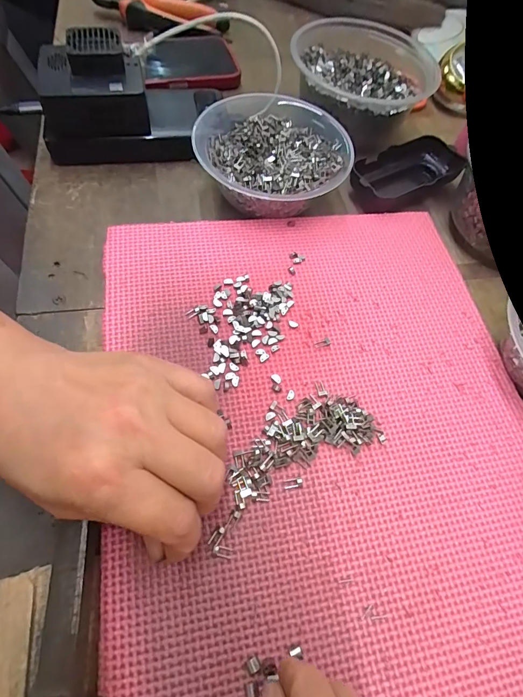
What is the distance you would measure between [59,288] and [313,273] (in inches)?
7.27

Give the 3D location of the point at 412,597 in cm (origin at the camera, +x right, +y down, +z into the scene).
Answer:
(7.8, 12.9, 19.5)

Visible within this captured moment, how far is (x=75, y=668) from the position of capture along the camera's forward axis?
6.12 inches

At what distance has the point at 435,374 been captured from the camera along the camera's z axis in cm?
25.6

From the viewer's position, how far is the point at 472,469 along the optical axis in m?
0.229

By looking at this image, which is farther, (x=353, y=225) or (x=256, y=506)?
(x=353, y=225)

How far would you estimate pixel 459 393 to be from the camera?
25.1 cm

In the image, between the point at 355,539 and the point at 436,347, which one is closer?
the point at 355,539

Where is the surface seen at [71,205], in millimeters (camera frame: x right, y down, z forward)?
(-155, -116, 306)

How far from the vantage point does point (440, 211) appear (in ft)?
1.158

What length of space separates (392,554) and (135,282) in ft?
0.757

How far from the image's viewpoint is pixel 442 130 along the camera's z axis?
41.5cm

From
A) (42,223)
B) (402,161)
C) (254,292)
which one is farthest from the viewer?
(402,161)

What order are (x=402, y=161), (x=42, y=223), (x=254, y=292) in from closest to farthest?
(x=254, y=292) < (x=42, y=223) < (x=402, y=161)

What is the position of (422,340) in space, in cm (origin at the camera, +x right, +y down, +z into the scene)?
(11.5, -0.6, 26.7)

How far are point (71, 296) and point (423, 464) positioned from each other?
261mm

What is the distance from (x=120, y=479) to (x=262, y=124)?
307mm

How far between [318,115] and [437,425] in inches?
10.60

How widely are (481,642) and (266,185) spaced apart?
0.306 metres

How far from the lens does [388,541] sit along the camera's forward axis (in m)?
0.206

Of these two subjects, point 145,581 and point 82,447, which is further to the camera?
point 145,581

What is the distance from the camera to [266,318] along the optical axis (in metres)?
0.255

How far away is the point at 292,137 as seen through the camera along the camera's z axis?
12.69 inches
